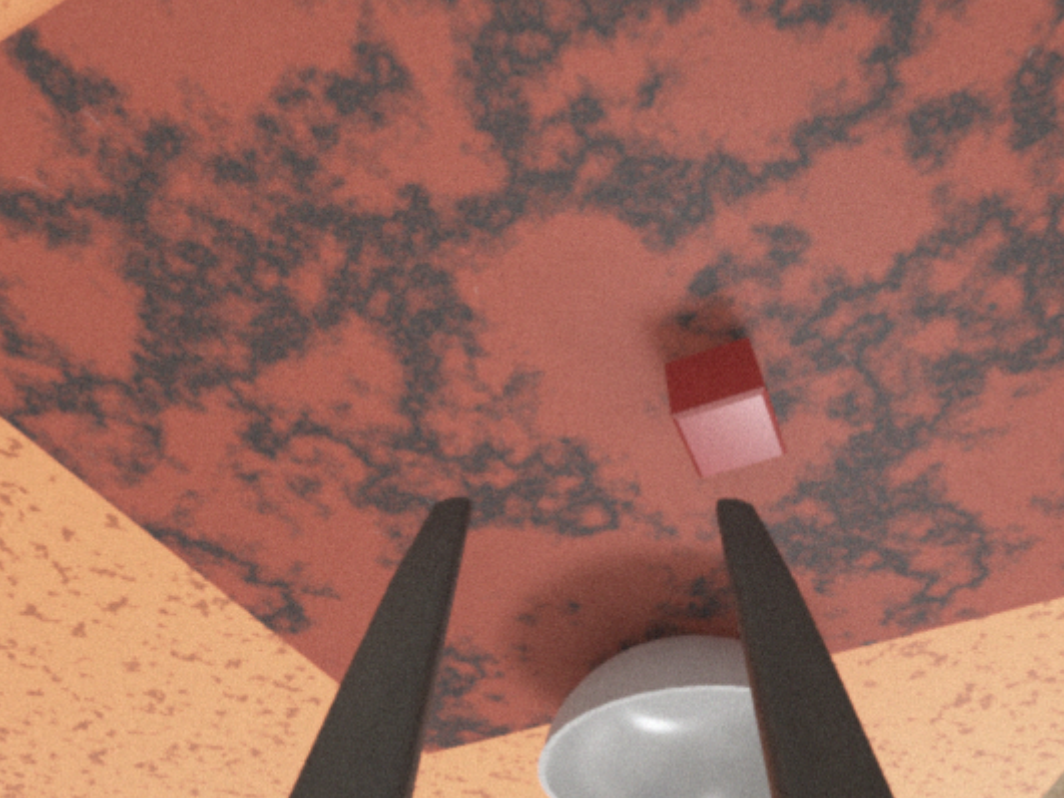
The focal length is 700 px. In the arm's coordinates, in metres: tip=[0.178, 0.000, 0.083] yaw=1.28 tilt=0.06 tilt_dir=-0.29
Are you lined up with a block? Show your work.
Block: at (724, 408)
Where the gripper would land: (595, 245)
Gap right in the image ≈ 0.037 m
Gap up in the image ≈ -0.037 m
Image right, in the arm's axes = (cos(yaw), sin(yaw)) = (cos(1.28), sin(1.28)) = (0.287, 0.958)
Image up, in the arm's axes = (-sin(yaw), cos(yaw)) = (-0.958, 0.287)
Move = gap right × image right + gap up × image up = 0.037 × (0.287, 0.958) + (-0.037) × (-0.958, 0.287) = (0.046, 0.025) m
New position = tip + move = (0.178, 0.000) + (0.046, 0.025) = (0.224, 0.025) m
Distance to move = √(0.046² + 0.025²) = 0.052 m
Lined up (within 0.02 m)? 0.052 ≥ 0.02, so no
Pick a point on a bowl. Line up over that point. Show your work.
Bowl: at (662, 742)
Where the gripper would land: (595, 245)
Gap right in the image ≈ 0.035 m
Gap up in the image ≈ -0.268 m
Image right, in the arm's axes = (cos(yaw), sin(yaw)) = (cos(1.28), sin(1.28)) = (0.287, 0.958)
Image up, in the arm's axes = (-sin(yaw), cos(yaw)) = (-0.958, 0.287)
Move = gap right × image right + gap up × image up = 0.035 × (0.287, 0.958) + (-0.268) × (-0.958, 0.287) = (0.267, -0.043) m
New position = tip + move = (0.178, 0.000) + (0.267, -0.043) = (0.445, -0.043) m
Distance to move = √(0.267² + (-0.043)²) = 0.270 m
Lined up already (within 0.02 m)? 0.270 ≥ 0.02, so no
